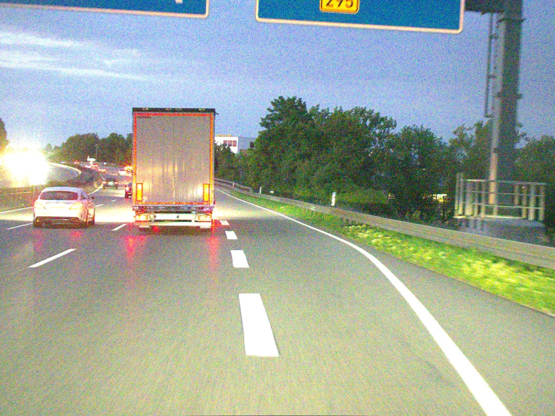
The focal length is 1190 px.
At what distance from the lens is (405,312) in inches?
579

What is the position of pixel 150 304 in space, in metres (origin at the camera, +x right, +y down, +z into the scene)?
(-1.61, 1.22, 15.13)

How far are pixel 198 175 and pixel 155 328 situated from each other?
75.4ft

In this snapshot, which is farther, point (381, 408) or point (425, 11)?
point (425, 11)

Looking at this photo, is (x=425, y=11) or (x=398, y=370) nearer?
(x=398, y=370)

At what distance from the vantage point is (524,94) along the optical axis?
32221 millimetres

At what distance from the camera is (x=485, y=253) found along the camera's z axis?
66.6ft

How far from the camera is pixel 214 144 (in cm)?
3563

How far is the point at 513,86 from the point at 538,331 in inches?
799

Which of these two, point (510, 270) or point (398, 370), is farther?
point (510, 270)

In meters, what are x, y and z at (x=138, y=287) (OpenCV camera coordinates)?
(-2.06, 1.18, 17.65)

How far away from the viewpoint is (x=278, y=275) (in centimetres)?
2025

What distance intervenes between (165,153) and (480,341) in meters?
24.4

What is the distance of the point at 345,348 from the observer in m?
11.2

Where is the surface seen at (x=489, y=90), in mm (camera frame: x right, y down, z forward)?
(5676, -3126, 31855)

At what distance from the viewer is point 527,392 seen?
9010 mm

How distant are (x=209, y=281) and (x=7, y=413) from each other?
10.9 m

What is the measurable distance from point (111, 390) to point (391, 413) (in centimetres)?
215

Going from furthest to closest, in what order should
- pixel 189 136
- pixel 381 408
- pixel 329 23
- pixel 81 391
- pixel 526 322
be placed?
pixel 189 136 > pixel 329 23 > pixel 526 322 > pixel 81 391 > pixel 381 408

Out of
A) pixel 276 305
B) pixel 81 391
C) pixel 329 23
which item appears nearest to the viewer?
pixel 81 391

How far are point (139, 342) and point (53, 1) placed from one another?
2141 centimetres

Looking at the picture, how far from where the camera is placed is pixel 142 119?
3513 cm

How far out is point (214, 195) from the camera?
35.7m
